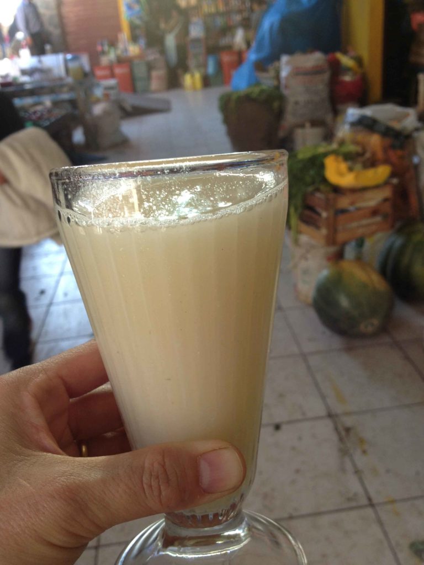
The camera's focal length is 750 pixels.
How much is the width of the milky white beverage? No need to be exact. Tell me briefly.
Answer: roughly 7 centimetres
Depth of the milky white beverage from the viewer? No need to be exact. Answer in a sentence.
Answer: I'd estimate 27 centimetres.
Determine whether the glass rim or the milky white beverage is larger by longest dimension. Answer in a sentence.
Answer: I think the milky white beverage.
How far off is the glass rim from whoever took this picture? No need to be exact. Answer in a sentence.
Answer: It's about 26 centimetres away.
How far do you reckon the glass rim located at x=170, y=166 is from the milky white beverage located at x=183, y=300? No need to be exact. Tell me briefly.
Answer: Straight line: 5 centimetres.
